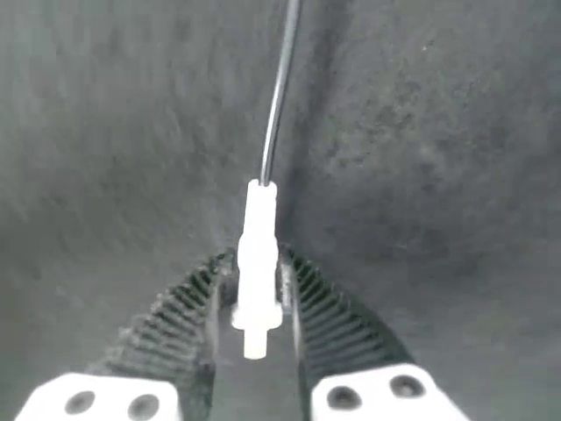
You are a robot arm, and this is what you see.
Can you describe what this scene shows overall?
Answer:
A gripper with two dark, ribbed fingers on white mounts is holding a slim white connector-like piece. A thin, shiny grey cable or wire runs from the piece toward the top of the view. Behind it is a plain, dark grey surface with some faint marks.
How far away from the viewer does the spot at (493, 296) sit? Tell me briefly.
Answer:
Close to 13.5 cm.
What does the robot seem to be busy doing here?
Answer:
Gripping or handling a connector-like part
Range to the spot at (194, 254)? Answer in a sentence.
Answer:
That's 13.4 cm.
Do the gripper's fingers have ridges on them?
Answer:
Yes, the fingers are ribbed.
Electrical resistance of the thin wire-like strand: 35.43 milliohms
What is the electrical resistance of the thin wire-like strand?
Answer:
35.43 milliohms
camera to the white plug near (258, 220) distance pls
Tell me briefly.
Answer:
Maybe 11.3 cm.
